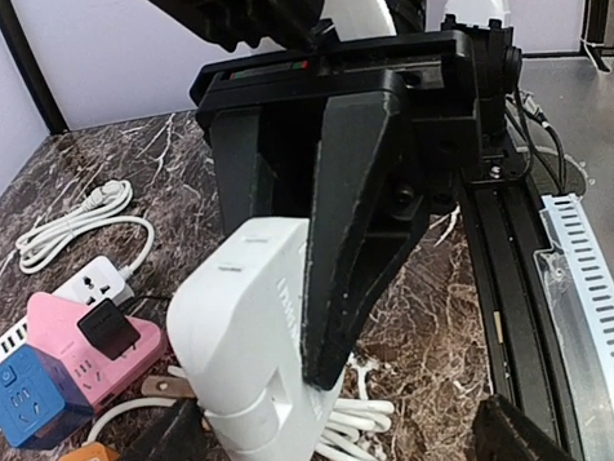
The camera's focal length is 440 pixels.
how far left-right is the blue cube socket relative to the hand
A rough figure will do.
Just about 8 inches to the left.

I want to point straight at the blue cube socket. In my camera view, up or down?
I'd say down.

